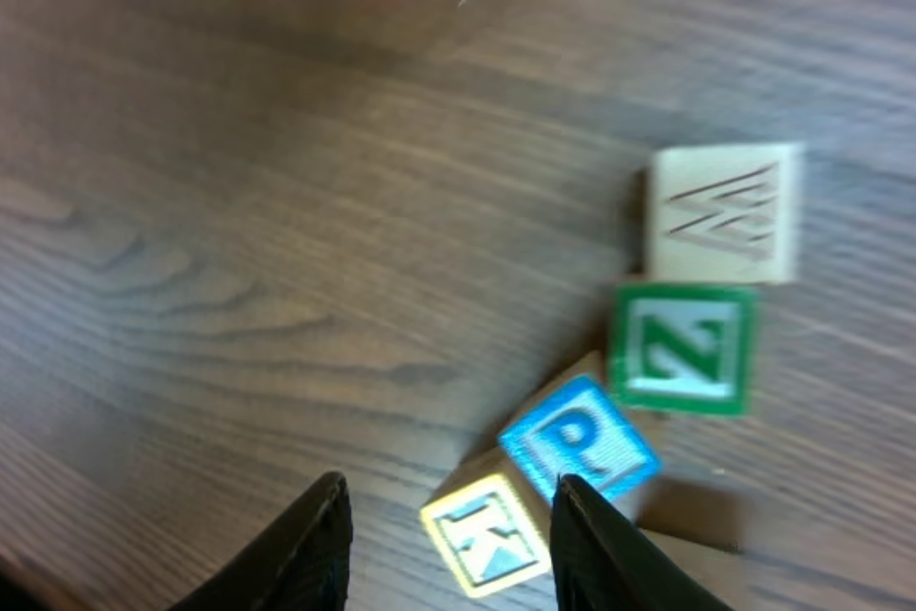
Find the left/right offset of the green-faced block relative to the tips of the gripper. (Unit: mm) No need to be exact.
54 to the right
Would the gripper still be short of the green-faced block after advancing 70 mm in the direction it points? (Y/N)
N.
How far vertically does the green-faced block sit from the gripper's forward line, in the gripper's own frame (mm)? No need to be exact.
15 up
